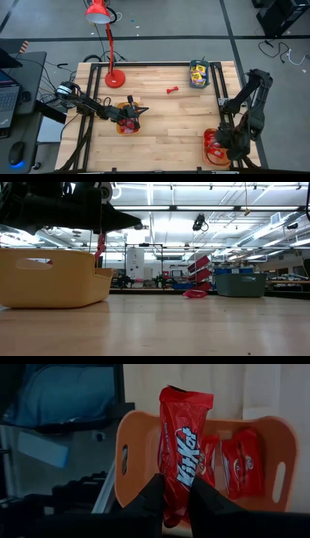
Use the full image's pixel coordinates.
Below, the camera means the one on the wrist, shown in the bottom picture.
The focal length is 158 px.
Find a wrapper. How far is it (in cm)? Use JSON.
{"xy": [175, 505], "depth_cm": 8.8}
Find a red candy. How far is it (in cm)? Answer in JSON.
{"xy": [184, 446], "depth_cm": 9.0}
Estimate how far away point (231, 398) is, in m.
0.23
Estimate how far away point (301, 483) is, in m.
0.22
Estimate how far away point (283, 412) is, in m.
0.22
